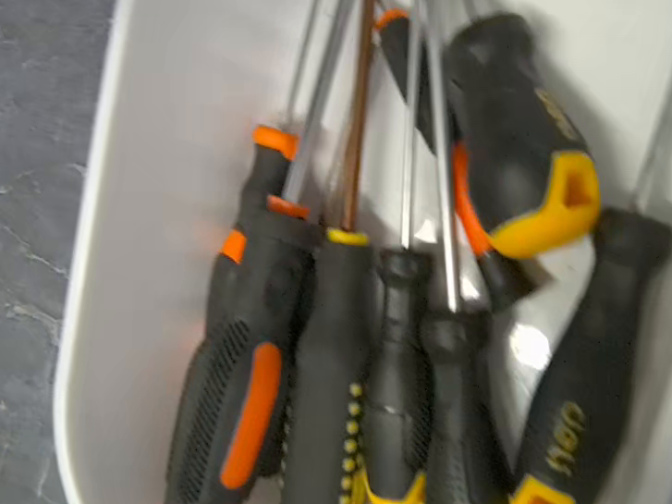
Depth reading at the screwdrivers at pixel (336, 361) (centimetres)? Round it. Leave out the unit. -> 19
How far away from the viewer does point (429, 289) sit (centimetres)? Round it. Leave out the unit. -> 19
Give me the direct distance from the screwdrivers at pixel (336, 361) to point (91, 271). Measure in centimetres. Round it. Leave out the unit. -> 8
